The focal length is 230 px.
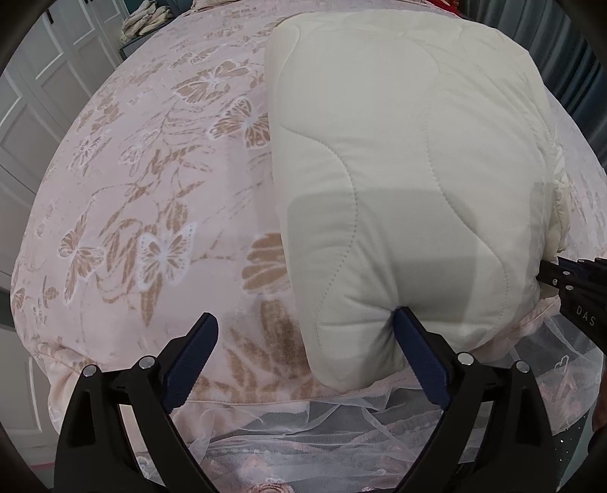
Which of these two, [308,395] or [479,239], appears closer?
[479,239]

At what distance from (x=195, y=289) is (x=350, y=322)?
12.7cm

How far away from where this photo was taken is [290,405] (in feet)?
0.479

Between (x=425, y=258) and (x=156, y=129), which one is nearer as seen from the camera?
(x=425, y=258)

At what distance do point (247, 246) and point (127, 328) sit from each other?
13.9 centimetres

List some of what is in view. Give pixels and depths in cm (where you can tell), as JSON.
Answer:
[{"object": "cream quilted garment", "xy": [410, 182], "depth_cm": 9.3}, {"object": "pink butterfly bedspread", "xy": [151, 197], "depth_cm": 20.6}, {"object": "lace bed skirt", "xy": [341, 428]}]

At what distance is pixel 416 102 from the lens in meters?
0.093

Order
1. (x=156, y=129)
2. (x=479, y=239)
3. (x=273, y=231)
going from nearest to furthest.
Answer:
(x=479, y=239) → (x=273, y=231) → (x=156, y=129)

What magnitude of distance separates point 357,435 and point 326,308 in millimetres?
134

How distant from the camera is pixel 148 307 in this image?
0.164m

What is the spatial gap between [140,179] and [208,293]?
172 mm

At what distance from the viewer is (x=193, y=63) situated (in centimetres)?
33.2

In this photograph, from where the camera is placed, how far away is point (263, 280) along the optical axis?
171 millimetres

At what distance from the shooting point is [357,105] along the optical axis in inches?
3.87

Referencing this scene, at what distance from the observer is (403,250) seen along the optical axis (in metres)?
0.097

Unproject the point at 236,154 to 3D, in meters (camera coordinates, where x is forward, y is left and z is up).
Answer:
(0.217, 0.068, 0.094)

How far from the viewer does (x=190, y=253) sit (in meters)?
0.180

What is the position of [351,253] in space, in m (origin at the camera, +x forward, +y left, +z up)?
(0.100, -0.021, -0.003)
